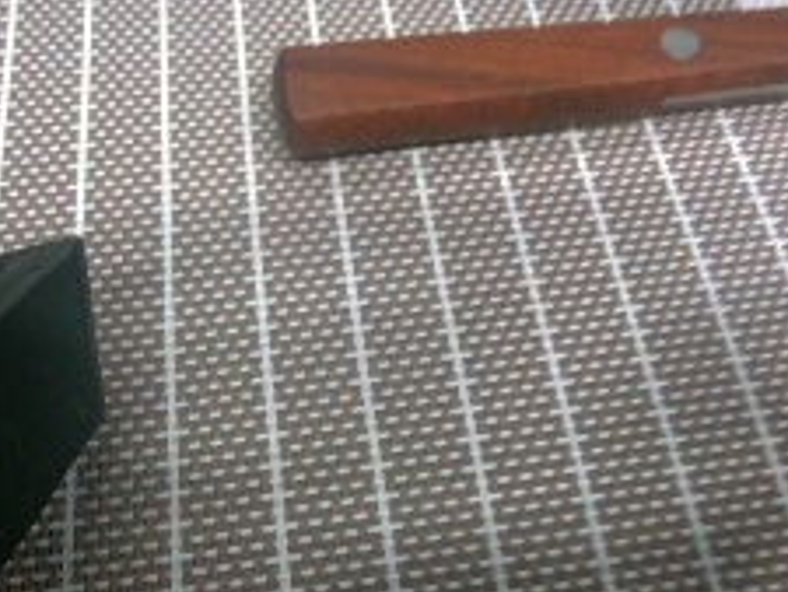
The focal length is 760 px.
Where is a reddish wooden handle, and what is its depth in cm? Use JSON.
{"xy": [369, 96], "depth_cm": 11.1}
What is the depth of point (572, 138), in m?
0.122
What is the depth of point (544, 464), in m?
0.098
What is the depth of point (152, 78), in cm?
12.6
